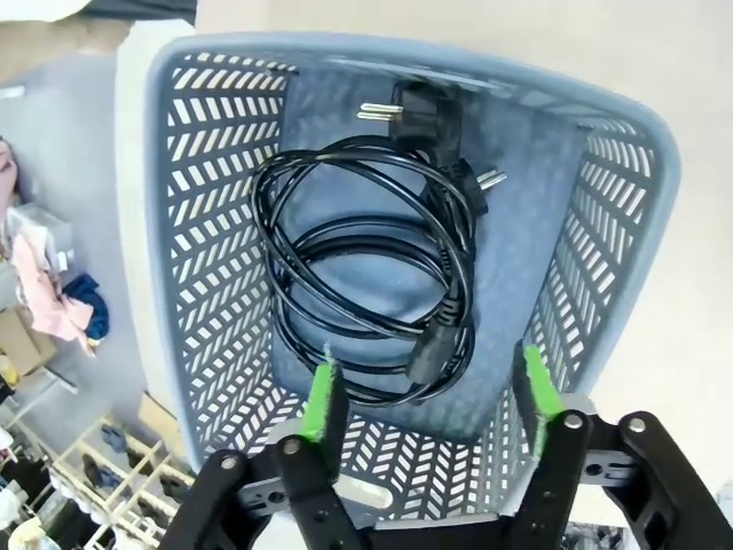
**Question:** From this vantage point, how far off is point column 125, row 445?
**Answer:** 2.30 m

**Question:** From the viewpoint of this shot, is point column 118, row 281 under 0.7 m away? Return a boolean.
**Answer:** false

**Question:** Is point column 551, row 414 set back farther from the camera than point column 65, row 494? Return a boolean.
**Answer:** false

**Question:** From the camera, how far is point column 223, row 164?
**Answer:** 0.23 m

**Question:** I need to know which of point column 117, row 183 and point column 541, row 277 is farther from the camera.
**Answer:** point column 117, row 183

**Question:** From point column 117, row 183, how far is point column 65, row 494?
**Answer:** 2.00 m

